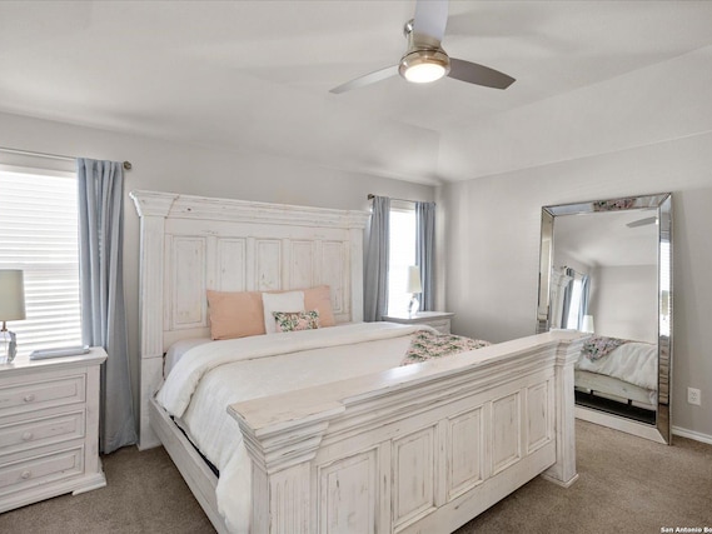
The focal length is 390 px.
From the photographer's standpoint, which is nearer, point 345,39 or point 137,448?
point 345,39

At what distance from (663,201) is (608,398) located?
168 centimetres

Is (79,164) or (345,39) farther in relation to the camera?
(79,164)

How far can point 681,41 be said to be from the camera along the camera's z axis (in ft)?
7.70

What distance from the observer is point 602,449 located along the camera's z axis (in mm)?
2823

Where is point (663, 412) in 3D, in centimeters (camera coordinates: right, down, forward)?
(236, 111, 294)

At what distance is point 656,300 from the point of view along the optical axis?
3.06m

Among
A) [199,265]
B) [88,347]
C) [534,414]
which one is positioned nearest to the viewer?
[534,414]

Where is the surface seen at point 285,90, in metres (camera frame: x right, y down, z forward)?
(-0.54, -1.36, 3.06)

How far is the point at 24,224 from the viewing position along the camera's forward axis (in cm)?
276

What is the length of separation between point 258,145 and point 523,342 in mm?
2749

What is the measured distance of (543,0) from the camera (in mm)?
2016

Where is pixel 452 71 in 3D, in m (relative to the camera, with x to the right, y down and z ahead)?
(0.48, -0.97, 1.95)

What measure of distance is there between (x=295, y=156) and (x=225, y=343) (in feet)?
6.62

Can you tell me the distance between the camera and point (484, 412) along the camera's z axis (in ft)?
6.19

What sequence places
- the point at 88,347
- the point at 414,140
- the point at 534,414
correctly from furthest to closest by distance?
the point at 414,140 → the point at 88,347 → the point at 534,414

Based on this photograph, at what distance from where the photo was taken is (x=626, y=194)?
3357 mm

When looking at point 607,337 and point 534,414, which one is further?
point 607,337

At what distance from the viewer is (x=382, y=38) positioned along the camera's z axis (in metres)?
2.36

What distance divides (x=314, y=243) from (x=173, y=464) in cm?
212

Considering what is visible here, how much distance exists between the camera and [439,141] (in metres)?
4.24

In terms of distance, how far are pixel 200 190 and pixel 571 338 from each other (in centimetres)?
303

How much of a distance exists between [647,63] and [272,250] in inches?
125
